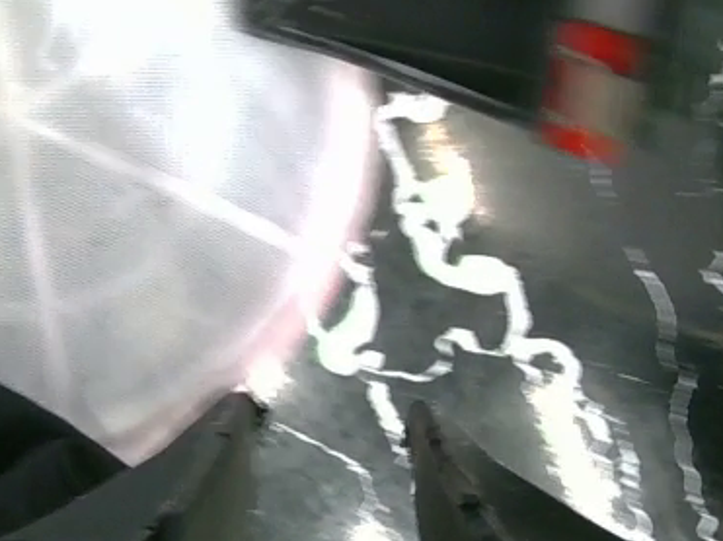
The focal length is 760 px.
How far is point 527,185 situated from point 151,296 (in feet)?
0.38

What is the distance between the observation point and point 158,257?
187 mm

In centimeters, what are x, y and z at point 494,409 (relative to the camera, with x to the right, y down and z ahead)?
(4.3, 4.5, 24.5)

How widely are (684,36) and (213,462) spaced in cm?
8.7

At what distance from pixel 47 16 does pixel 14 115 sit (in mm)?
23

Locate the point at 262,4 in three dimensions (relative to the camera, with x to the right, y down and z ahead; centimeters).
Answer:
(-2.2, -5.9, 17.2)

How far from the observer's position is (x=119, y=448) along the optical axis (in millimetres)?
192

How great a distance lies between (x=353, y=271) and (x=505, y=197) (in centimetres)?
5.3

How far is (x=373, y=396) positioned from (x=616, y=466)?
10.9 centimetres

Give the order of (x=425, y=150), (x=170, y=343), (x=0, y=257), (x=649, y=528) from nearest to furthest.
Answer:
(x=0, y=257), (x=170, y=343), (x=425, y=150), (x=649, y=528)

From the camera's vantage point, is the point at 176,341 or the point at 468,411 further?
the point at 468,411

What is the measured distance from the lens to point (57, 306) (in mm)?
179

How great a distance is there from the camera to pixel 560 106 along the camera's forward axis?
0.12 m

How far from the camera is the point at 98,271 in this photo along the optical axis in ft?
0.60

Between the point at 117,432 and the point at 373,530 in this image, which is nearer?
the point at 117,432

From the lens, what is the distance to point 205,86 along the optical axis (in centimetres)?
18.2

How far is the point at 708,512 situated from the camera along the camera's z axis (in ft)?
1.00

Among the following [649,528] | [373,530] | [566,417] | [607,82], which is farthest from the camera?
[649,528]

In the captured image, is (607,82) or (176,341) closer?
(607,82)

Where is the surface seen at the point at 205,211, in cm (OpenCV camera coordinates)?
(-3.9, -1.5, 19.0)

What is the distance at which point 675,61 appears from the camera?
0.360 ft

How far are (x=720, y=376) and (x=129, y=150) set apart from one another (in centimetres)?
23.1

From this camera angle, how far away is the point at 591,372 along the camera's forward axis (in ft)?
0.85
